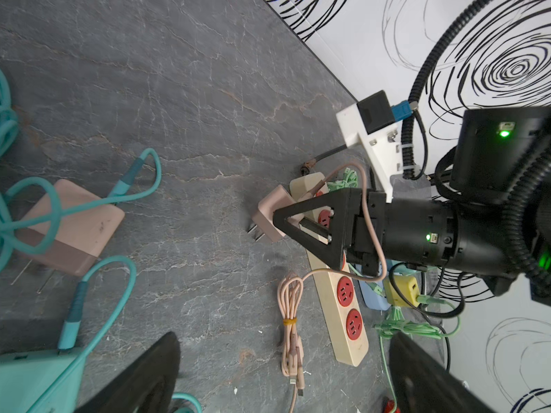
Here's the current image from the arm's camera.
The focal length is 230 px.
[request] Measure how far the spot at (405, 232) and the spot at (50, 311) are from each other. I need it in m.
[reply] ~0.261 metres
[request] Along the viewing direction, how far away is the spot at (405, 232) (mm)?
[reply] ~189 millimetres
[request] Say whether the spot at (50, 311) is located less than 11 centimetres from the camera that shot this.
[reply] no
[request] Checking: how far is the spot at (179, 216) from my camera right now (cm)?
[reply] ~21.6 centimetres
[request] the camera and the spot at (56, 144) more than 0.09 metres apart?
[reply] yes
